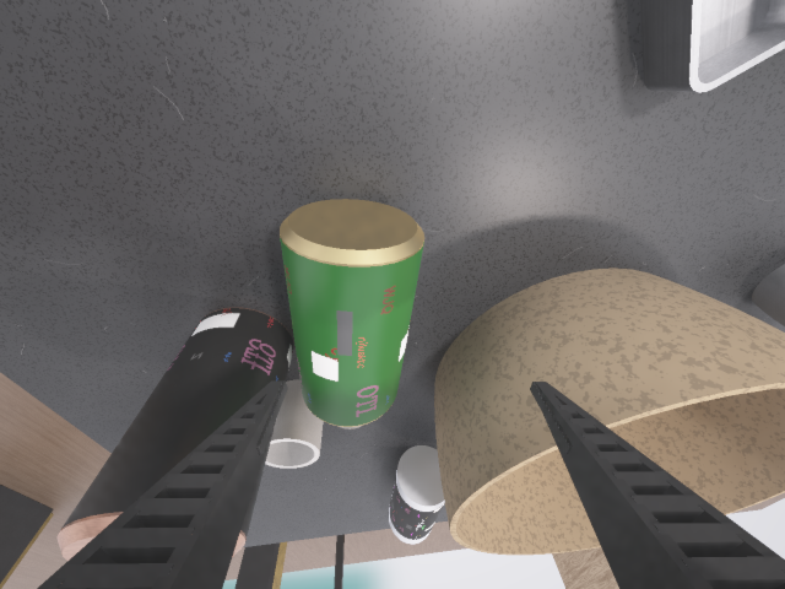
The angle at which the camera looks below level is 53°.
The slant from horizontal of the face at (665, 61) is 90°.
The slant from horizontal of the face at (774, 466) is 89°.
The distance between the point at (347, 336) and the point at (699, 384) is 14.7 cm.
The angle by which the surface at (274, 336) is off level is 90°.
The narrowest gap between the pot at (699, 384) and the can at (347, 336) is 3.8 cm.
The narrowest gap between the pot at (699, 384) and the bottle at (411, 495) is 3.3 cm.
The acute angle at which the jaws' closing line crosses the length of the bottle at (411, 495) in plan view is 86°.
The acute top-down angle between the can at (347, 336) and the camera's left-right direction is 84°.
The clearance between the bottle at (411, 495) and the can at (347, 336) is 16.0 cm.
